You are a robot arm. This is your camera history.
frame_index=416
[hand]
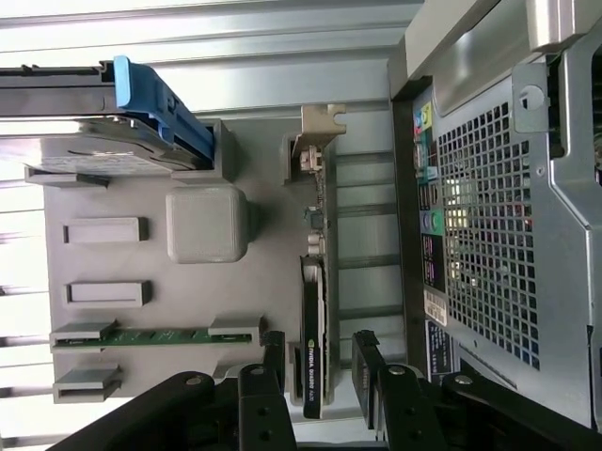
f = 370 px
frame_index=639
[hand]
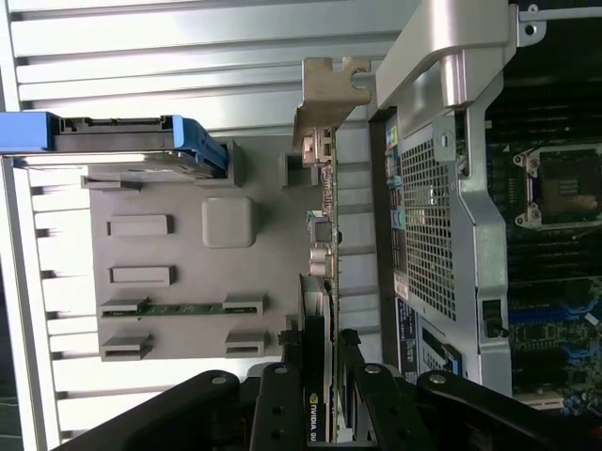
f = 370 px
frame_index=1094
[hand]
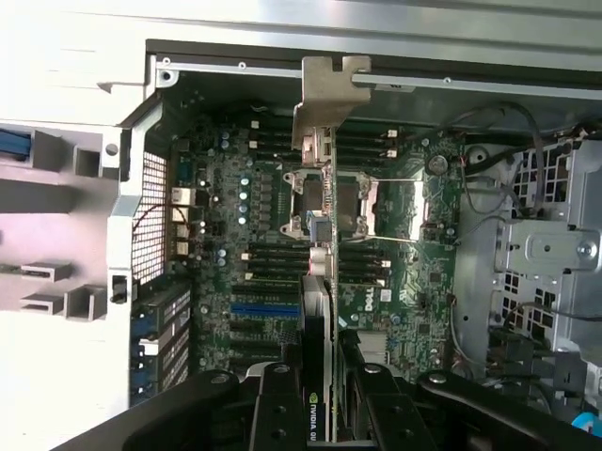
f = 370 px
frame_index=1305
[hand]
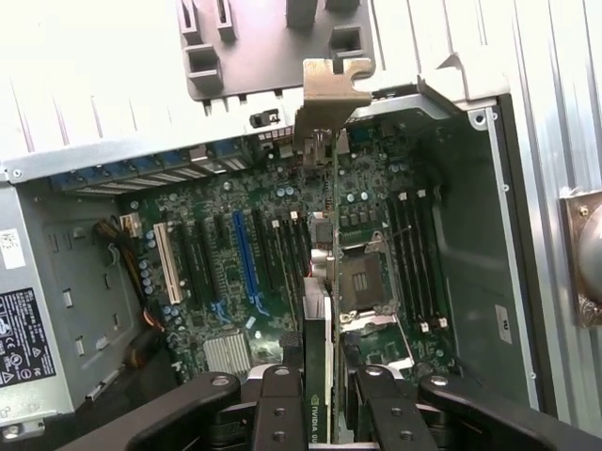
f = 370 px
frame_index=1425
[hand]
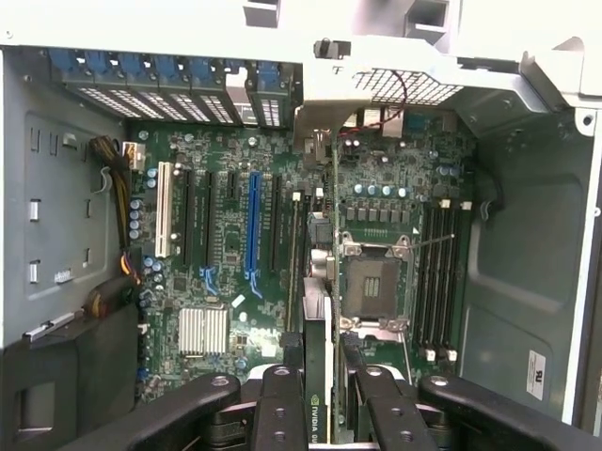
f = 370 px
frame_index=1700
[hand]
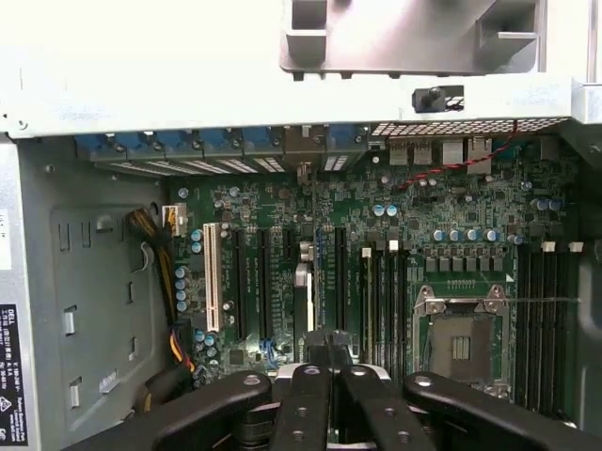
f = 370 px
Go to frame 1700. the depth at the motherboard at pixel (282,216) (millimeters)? I'd say 295 millimetres.
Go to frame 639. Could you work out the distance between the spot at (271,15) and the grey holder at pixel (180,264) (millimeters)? I get 247 millimetres.
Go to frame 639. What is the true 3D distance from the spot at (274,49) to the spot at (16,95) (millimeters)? They're about 245 millimetres apart.
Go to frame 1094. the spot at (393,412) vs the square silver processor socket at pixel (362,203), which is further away The square silver processor socket at pixel (362,203).
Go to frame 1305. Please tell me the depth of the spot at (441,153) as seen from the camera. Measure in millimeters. Approximately 353 millimetres.
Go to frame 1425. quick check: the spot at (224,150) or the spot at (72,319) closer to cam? It looks like the spot at (72,319) is nearer.
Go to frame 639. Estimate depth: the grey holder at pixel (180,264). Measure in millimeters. About 346 millimetres.
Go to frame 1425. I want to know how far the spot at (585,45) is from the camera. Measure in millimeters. It's 201 millimetres away.
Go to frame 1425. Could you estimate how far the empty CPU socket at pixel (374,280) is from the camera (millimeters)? About 352 millimetres.
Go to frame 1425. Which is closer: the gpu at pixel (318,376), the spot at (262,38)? The gpu at pixel (318,376) is closer to the camera.
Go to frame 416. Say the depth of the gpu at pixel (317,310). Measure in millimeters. Depth: 205 millimetres.
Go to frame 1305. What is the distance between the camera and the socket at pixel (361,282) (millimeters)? It's roughly 404 millimetres from the lens.
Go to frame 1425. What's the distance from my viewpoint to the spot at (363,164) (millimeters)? Close to 346 millimetres.
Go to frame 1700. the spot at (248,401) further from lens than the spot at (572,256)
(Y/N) N
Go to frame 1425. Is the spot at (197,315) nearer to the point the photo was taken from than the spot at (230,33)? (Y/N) N
